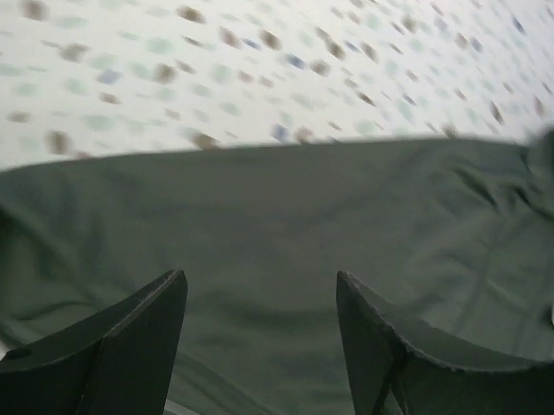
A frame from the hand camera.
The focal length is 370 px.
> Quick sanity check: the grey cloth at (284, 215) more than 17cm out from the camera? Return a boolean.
true
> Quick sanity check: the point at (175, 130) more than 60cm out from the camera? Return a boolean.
false
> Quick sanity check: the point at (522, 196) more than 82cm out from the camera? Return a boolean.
false
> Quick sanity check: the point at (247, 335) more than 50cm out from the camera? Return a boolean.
false
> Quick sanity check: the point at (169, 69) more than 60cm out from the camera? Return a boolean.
false
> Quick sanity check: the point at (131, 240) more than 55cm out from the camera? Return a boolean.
false
